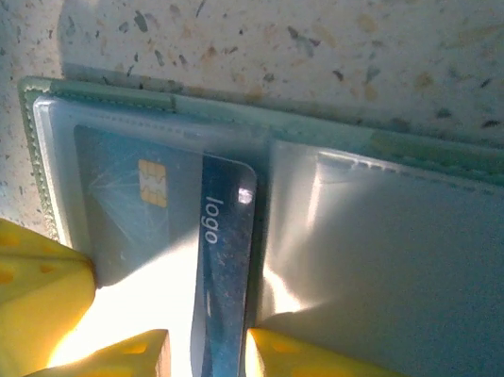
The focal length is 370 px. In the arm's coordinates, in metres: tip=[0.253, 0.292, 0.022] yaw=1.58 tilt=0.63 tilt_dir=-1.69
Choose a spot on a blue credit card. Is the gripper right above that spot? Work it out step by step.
Blue credit card: at (226, 292)
Where the gripper would land: (218, 337)
Offset right in the picture ≈ 0.002 m
Offset up in the picture ≈ 0.015 m
Picture right, in the arm's axes = (cos(yaw), sin(yaw)) = (cos(1.58), sin(1.58)) = (-0.009, 1.000)
Picture up, in the arm's axes = (-sin(yaw), cos(yaw)) = (-1.000, -0.009)
Move = offset right · picture right + offset up · picture up = 0.002 · (-0.009, 1.000) + 0.015 · (-1.000, -0.009) = (-0.015, 0.002) m
New position = tip + move = (0.253, 0.292) + (-0.015, 0.002) = (0.238, 0.294) m
Distance to move = √((-0.015)² + 0.002²) = 0.015 m
Lined up (within 0.02 m)? 0.015 < 0.02, so yes
